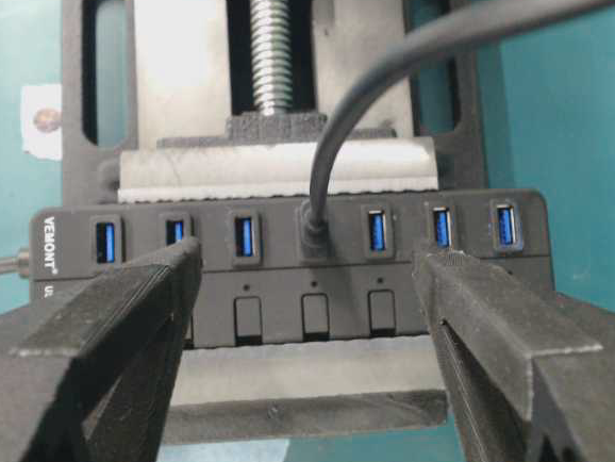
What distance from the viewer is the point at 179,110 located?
0.802 ft

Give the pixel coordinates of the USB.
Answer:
(315, 227)

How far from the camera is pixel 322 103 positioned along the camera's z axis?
0.815 feet

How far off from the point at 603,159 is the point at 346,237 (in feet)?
0.436

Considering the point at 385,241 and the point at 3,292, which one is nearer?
the point at 385,241

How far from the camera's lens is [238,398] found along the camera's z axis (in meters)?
0.206

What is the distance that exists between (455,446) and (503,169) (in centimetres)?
11.1

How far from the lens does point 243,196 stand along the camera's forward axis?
0.711 ft

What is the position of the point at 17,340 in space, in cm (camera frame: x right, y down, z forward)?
(-3.9, 1.5, 9.2)

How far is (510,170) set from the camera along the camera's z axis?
280 mm

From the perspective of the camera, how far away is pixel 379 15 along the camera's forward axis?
255 millimetres

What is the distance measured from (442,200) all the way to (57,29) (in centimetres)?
17.0

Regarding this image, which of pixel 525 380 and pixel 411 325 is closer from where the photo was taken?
pixel 525 380

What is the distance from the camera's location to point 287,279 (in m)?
0.211

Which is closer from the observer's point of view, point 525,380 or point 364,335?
point 525,380

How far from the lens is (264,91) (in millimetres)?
233

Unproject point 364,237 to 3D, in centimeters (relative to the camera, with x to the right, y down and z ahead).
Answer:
(1.8, 0.2, 21.4)

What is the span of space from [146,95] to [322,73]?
0.063m
